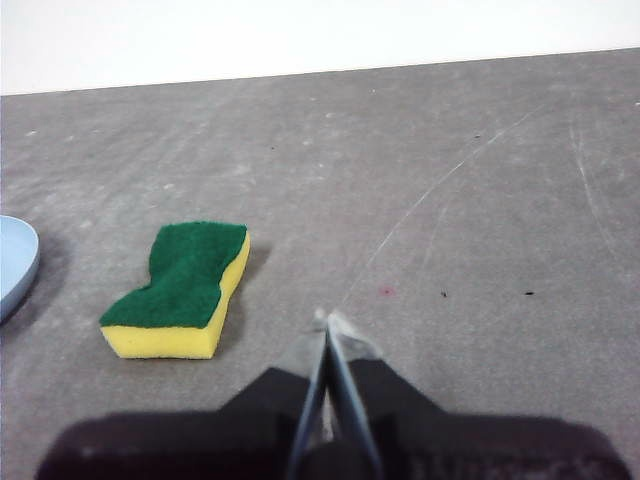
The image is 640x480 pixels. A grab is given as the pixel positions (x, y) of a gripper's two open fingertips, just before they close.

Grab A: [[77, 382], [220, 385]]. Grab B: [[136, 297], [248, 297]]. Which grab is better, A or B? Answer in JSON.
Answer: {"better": "B", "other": "misses"}

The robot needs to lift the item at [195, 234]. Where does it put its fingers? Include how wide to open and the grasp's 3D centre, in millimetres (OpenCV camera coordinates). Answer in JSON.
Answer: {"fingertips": [[143, 279], [245, 307]], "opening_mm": 88, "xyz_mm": [-93, 37, 308]}

